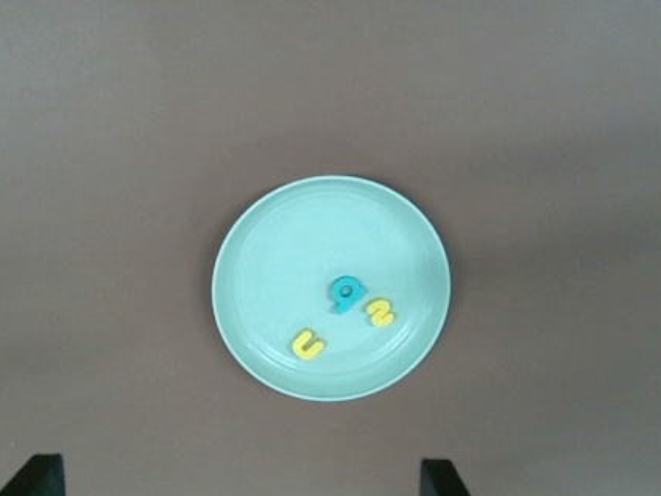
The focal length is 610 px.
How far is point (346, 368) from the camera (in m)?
0.539
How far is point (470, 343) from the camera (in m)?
0.539
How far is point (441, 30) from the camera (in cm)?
46.8
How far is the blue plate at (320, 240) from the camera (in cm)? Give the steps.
True span ~ 19.7 cm
Edges: (212, 288), (449, 288)
Span in the image = 449 - 212 = 237 px
Depth = focal length * true span / span in the image = 610 * 19.7 / 237 = 50.7 cm
